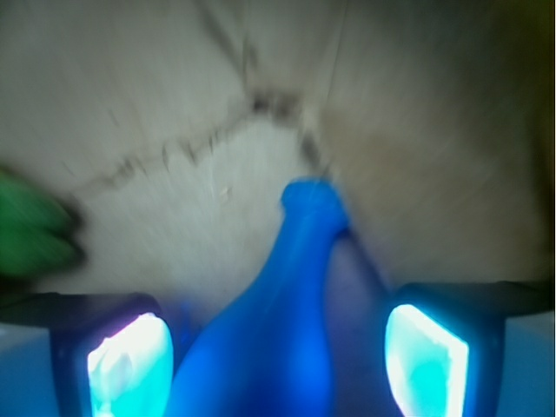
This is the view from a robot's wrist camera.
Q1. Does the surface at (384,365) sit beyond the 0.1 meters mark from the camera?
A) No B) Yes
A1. A)

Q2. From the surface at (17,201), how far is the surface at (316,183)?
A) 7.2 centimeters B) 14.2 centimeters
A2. A)

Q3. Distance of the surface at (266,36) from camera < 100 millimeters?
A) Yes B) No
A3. A)

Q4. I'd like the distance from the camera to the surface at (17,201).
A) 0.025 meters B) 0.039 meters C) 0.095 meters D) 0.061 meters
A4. D)

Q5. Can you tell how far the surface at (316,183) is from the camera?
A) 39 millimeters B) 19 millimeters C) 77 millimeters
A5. C)

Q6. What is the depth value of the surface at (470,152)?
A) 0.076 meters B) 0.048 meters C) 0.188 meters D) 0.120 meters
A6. A)

